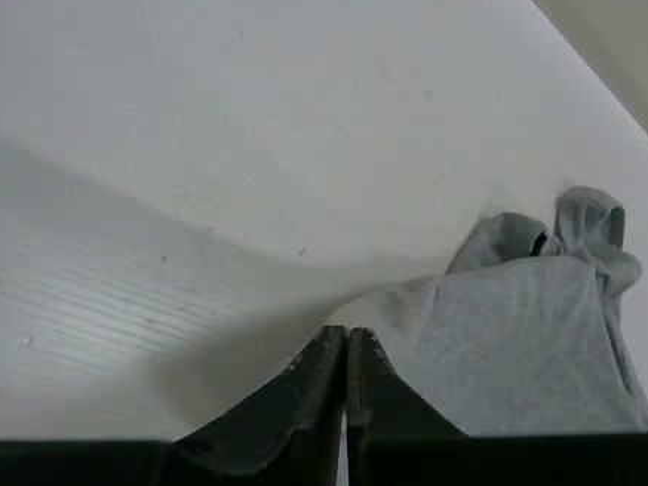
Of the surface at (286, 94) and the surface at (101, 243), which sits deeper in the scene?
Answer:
surface at (286, 94)
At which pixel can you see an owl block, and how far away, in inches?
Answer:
no owl block in view
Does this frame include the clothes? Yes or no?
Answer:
yes
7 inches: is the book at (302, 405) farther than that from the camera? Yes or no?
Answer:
not in frame
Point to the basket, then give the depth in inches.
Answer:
not found
